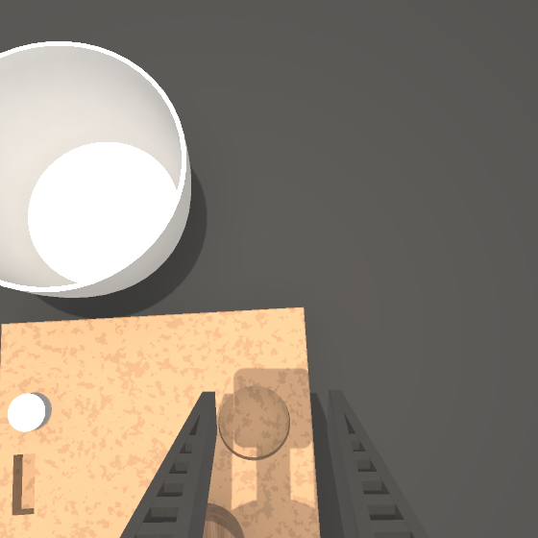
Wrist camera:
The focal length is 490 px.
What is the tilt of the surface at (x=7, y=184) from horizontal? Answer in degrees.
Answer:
~76 degrees
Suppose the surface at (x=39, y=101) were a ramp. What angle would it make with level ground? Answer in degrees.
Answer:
~82 degrees
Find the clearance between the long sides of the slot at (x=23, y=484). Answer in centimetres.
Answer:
~1 centimeter
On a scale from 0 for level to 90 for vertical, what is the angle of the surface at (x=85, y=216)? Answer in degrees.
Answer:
~0 degrees
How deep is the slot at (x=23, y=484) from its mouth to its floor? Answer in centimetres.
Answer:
~1 centimeter
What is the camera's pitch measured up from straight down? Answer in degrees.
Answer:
~10 degrees
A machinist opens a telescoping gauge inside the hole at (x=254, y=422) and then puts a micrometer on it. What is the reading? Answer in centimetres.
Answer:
~3 centimeters
